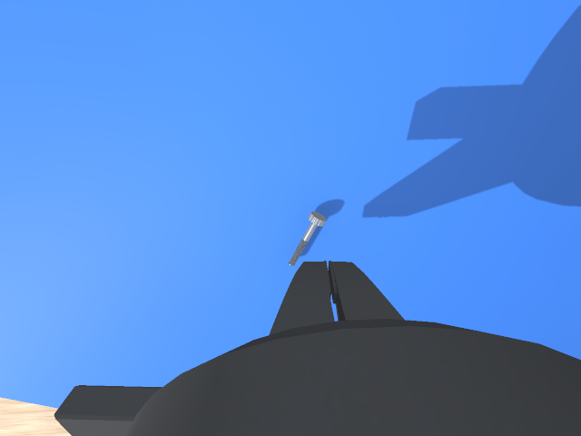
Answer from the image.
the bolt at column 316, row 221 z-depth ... 10 centimetres
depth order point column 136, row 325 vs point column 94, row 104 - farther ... Point column 136, row 325
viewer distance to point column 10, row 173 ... 10 centimetres
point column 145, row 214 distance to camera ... 10 centimetres
